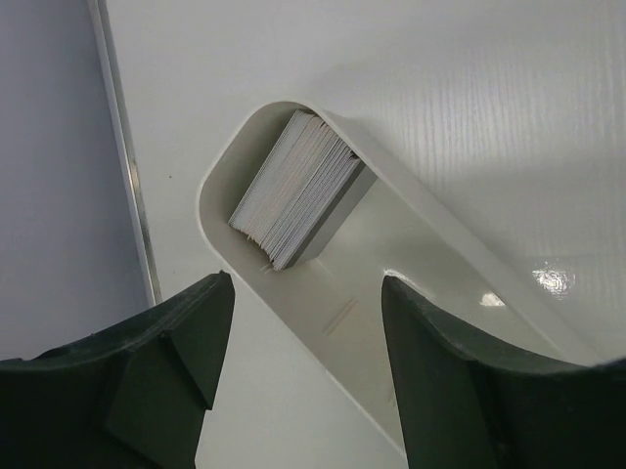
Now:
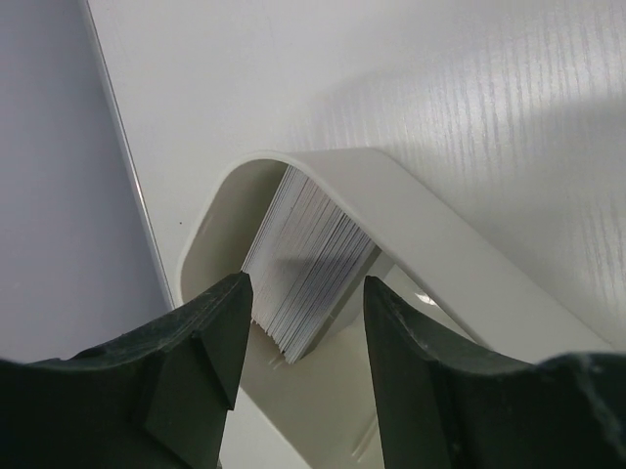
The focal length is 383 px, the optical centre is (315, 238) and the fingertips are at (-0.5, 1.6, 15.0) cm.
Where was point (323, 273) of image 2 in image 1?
[312, 194]
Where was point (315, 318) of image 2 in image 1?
[300, 232]
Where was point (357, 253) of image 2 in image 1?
[340, 175]
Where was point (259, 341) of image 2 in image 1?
[255, 252]
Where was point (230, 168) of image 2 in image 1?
[254, 109]
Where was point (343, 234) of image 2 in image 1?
[333, 160]
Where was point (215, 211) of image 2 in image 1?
[233, 148]
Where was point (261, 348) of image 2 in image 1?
[256, 257]
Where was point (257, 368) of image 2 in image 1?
[252, 273]
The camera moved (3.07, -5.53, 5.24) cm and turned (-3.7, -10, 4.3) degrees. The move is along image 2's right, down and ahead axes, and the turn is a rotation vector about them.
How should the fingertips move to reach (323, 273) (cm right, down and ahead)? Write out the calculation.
Same point in image 1: (312, 194)
Lens distortion: small
With the camera's turn undone = (312, 194) rotated by (3.7, 10, -4.3) degrees = (375, 166)
Parallax in y = 166 - 273 = -107 px
Pixels from centre = 166 - 238 = -72 px
Depth = (focal length * move down - pixels from centre * move ahead) / parallax = (383 * (-5.53) - (-72) * 5.24) / (-107) = (-2117.99 - (-377.28)) / (-107) = -1740.71 / (-107) = 16.3 cm
Right of the camera = (x - centre x) * depth / focal length = (323 - 315) * 16.3 / 383 = 0.3 cm
Down from the camera = (y - centre y) * depth / focal length = (273 - 238) * 16.3 / 383 = 1.5 cm
Offset = (right, down, depth) - fingertips = (0.3, 1.5, 16.3) - (-0.5, 1.6, 15.0) = (0.8, -0.1, 1.3) cm
Would the fingertips close on that exact spot? maybe
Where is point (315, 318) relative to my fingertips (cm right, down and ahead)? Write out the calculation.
Same point in image 1: (300, 232)
Lens distortion: small
With the camera's turn undone = (300, 232) rotated by (3.7, 10, -4.3) degrees = (366, 206)
Parallax in y = 206 - 318 = -112 px
Pixels from centre = 206 - 238 = -32 px
Depth = (focal length * move down - pixels from centre * move ahead) / parallax = (383 * (-5.53) - (-32) * 5.24) / (-112) = (-2117.99 - (-167.68)) / (-112) = -1950.31 / (-112) = 17.4 cm
Right of the camera = (x - centre x) * depth / focal length = (315 - 315) * 17.4 / 383 = 0.0 cm
Down from the camera = (y - centre y) * depth / focal length = (318 - 238) * 17.4 / 383 = 3.6 cm
Offset = (right, down, depth) - fingertips = (0.0, 3.6, 17.4) - (-0.5, 1.6, 15.0) = (0.5, 2.0, 2.4) cm
Would the fingertips close on that exact spot? no
